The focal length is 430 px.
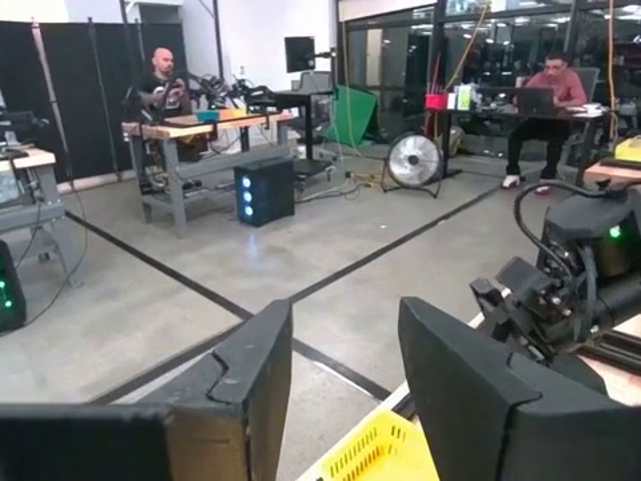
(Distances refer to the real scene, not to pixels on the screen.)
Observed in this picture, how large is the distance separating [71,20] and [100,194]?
5.779 feet

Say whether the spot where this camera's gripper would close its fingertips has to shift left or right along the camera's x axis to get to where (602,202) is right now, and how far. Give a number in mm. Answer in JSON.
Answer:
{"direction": "right", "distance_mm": 250}

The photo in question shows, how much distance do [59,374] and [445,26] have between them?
4.707m

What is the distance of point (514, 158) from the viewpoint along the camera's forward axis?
4.128m

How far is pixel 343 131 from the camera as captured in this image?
5.474 m

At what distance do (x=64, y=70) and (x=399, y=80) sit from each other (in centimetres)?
364.8

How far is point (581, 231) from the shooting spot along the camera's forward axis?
38.2 centimetres

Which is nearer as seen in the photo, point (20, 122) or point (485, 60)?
point (20, 122)

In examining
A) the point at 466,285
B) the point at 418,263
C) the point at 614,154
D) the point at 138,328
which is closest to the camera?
the point at 614,154

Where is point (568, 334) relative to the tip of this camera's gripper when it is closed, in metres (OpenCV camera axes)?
(0.219, 0.066, 0.288)

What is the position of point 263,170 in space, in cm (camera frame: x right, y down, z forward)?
(-46.5, -57.0, 352.5)

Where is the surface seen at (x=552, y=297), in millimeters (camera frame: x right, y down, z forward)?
(206, 51, 388)

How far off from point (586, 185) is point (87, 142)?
4679 mm

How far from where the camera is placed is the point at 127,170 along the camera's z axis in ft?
16.339

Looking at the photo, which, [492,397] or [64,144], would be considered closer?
[492,397]

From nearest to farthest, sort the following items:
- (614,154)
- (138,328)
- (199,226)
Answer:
(614,154) → (138,328) → (199,226)

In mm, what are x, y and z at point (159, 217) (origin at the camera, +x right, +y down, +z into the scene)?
(-1478, -214, 3931)

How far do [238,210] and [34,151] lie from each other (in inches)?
63.96

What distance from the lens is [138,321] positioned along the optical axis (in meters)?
2.334

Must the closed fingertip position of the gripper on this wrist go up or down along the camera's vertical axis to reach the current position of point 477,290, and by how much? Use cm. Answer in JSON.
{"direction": "down", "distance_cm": 3.6}

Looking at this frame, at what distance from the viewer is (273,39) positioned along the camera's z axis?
194.90 inches

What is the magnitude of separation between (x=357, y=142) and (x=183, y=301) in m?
3.569

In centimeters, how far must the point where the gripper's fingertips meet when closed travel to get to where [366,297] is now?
243.4

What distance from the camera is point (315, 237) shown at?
11.065 ft

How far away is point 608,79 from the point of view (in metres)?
3.359

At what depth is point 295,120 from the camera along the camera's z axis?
4.666 meters

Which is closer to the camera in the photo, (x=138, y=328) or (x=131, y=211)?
(x=138, y=328)
